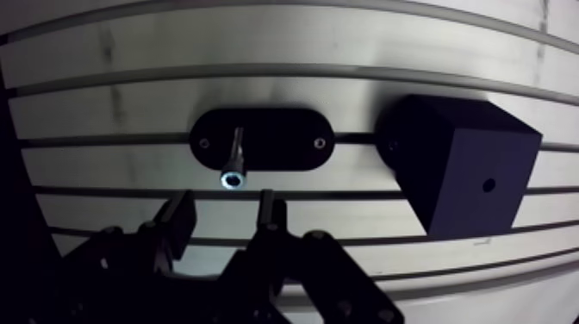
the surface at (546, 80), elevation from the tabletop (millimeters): 0
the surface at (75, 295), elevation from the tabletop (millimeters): 165
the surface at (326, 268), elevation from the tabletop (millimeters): 144
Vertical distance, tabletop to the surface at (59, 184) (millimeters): 0
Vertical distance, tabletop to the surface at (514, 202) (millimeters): 71
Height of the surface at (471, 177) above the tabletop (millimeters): 70
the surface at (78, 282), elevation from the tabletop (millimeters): 158
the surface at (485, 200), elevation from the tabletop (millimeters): 70
